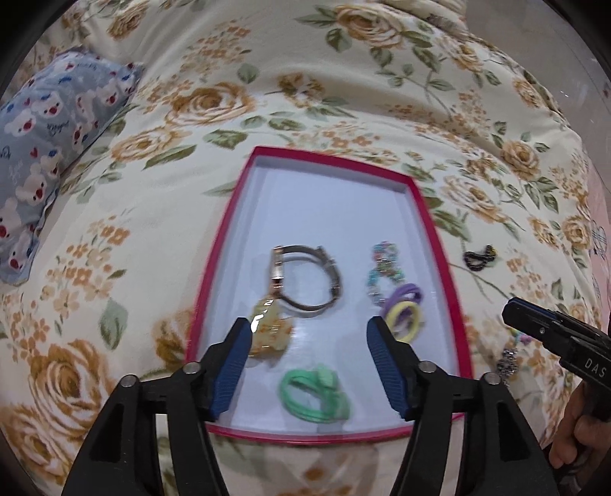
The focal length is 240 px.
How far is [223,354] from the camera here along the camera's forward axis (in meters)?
0.084

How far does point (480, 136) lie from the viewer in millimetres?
444

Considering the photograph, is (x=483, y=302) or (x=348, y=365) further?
(x=483, y=302)

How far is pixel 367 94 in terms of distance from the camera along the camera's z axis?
1.351 feet

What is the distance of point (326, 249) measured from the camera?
22.1 centimetres

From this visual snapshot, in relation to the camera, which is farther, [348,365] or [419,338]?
[419,338]

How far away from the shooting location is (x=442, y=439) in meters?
0.042

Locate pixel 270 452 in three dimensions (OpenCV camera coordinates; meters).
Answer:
(-0.025, 0.125, 0.115)

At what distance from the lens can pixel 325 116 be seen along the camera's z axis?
415mm

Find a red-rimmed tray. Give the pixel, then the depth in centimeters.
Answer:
(438, 244), 22.2 centimeters

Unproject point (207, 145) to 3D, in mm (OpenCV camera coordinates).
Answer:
(-166, -188, 323)

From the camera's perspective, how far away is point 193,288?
0.186 meters

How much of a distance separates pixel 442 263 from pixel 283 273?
15.8 centimetres

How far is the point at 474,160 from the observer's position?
43.5 centimetres

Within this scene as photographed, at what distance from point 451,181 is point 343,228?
0.277 m

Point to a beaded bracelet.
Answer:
(383, 267)

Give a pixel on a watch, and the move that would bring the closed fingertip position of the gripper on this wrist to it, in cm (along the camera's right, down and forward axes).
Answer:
(305, 278), offset (-0.3, -2.0, 7.0)

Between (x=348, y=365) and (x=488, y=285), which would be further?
(x=488, y=285)

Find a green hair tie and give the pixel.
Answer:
[314,393]

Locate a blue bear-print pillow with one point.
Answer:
[50,140]

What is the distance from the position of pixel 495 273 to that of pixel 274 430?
1.061 ft

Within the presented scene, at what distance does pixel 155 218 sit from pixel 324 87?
1.370ft
